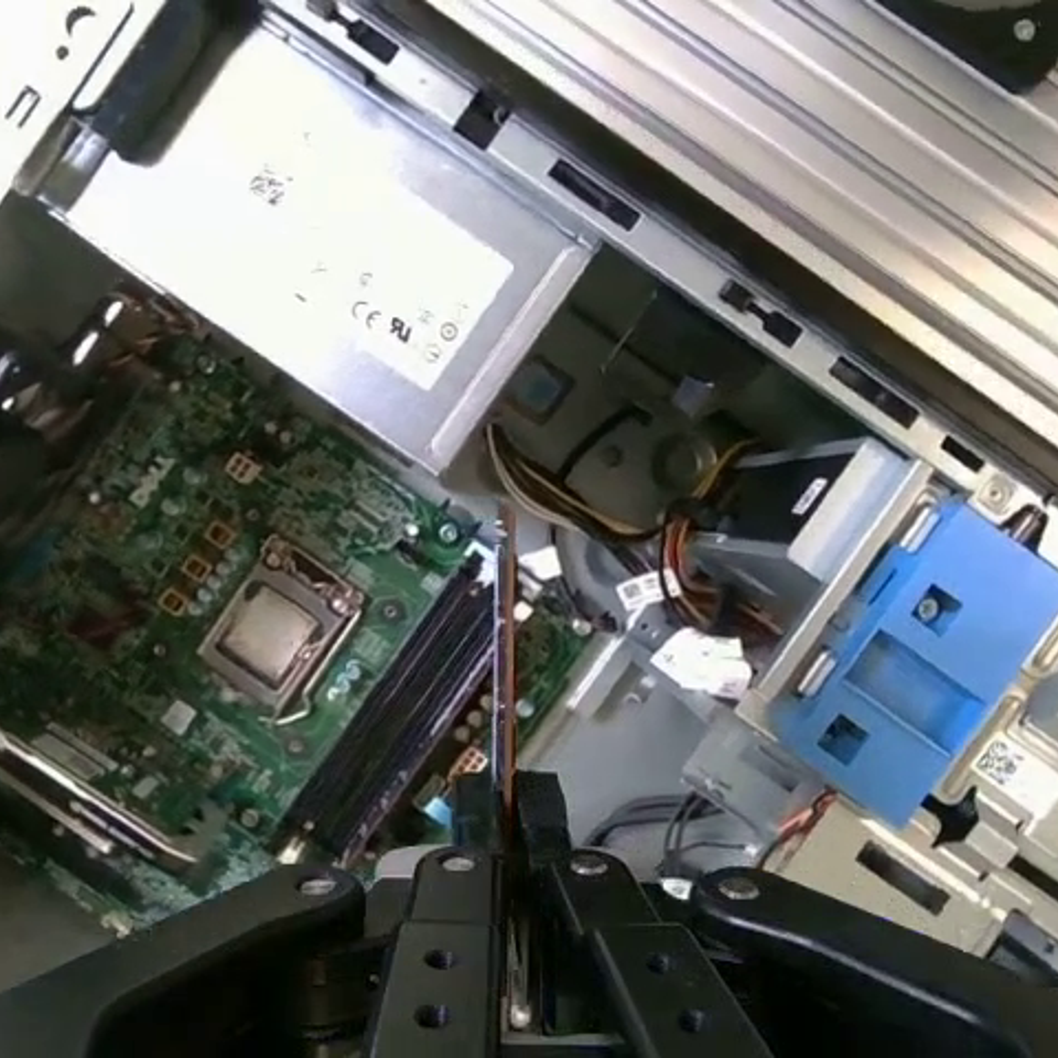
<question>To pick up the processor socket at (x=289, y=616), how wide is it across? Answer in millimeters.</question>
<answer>Approx. 49 millimeters</answer>
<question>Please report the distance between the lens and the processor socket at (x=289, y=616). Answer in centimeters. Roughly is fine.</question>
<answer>Approx. 39 centimeters</answer>
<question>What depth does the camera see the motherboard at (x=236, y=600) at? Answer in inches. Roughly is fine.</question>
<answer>Approx. 15 inches</answer>
